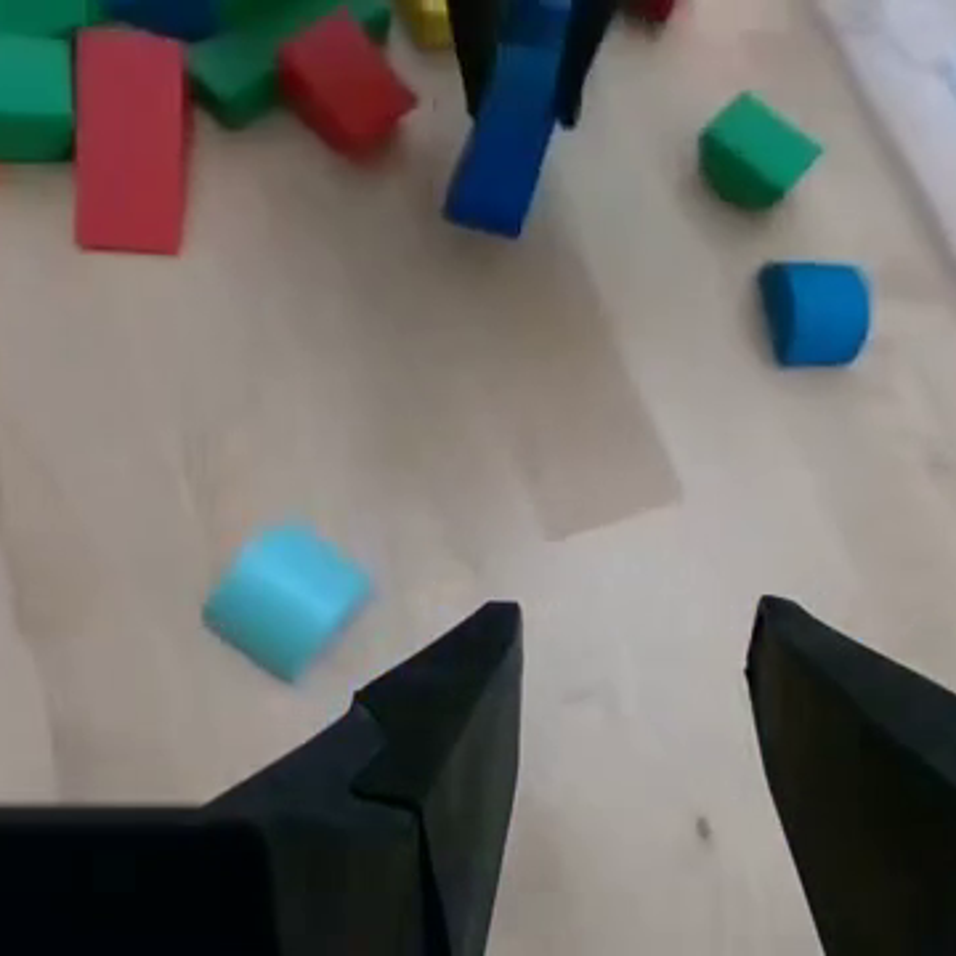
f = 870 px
> On which side should I place a label so it stays clear of the cyan block @ (288, 598), left or right?
[A] left [B] right
B
> If a pointer landed on the cyan block @ (288, 598) when it was meant for the blue bar, which direction would correct it, right or left?
[A] left [B] right
B
> Discarding the one that sits lower in the picture, which of the blue bar or the cyan block @ (288, 598) is kept?
[A] the blue bar [B] the cyan block
A
